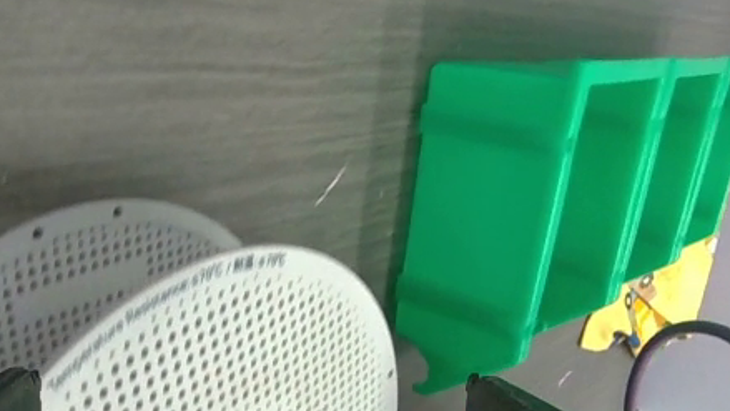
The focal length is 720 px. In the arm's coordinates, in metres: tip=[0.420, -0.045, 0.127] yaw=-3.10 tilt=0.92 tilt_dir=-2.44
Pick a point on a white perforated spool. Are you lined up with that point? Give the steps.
White perforated spool: at (0, 315)
Where the gripper would land if it went straight down: (134, 327)
Gap right in the picture ≈ -0.003 m
Gap up in the picture ≈ -0.015 m
Picture right, in the arm's axes = (cos(yaw), sin(yaw)) = (cos(-3.10), sin(-3.10)) = (-0.999, -0.042)
Picture up, in the arm's axes = (-sin(yaw), cos(yaw)) = (0.042, -0.999)
Move = gap right × picture right + gap up × picture up = -0.003 × (-0.999, -0.042) + (-0.015) × (0.042, -0.999) = (0.002, 0.015) m
New position = tip + move = (0.420, -0.045) + (0.002, 0.015) = (0.422, -0.030) m
Distance to move = √(0.002² + 0.015²) = 0.015 m
Lined up (within 0.02 m)? 0.015 < 0.02, so yes
